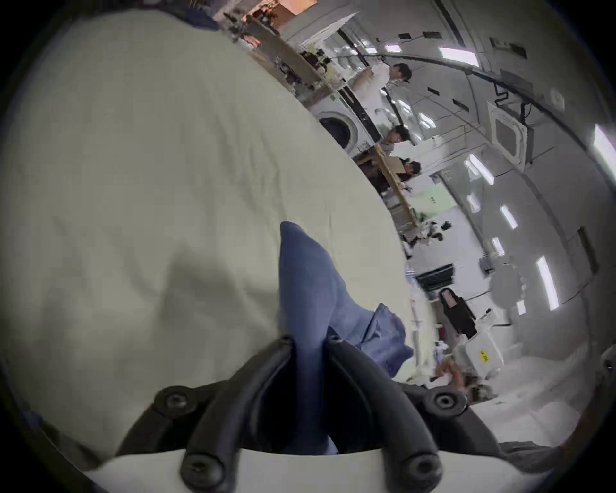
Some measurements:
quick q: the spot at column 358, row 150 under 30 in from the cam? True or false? false
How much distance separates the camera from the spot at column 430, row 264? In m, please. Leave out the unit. 4.430
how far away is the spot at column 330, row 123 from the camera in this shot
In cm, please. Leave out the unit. 124.4
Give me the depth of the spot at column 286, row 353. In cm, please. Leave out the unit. 7.9
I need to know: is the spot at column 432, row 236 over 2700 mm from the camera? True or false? true
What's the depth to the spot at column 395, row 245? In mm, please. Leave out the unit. 1035
